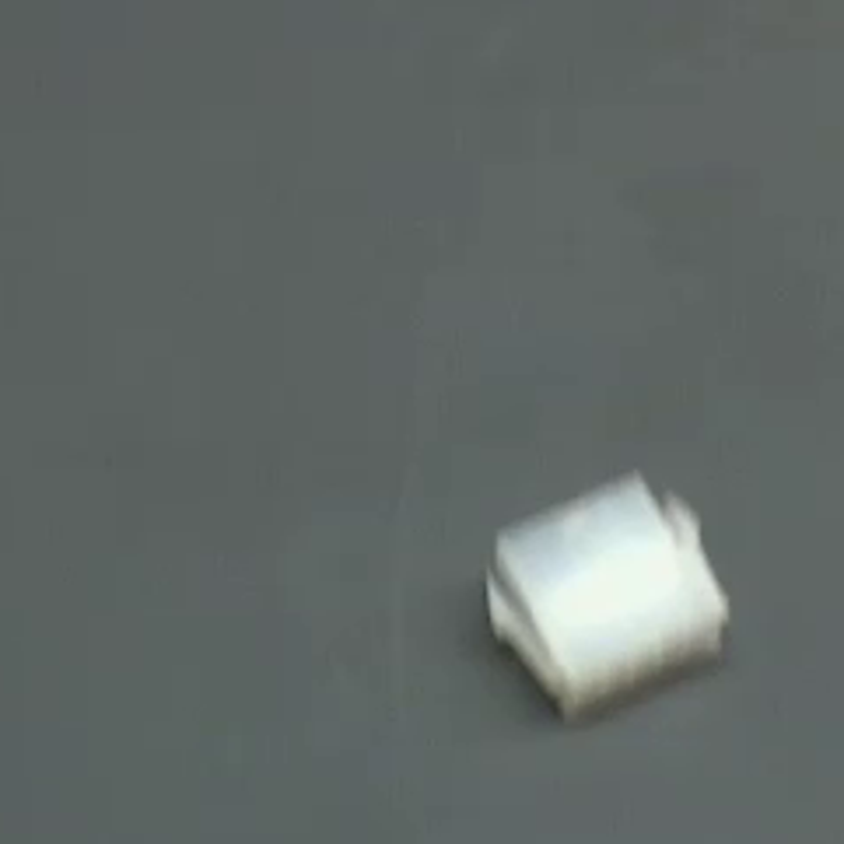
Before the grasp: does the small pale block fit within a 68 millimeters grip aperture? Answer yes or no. yes
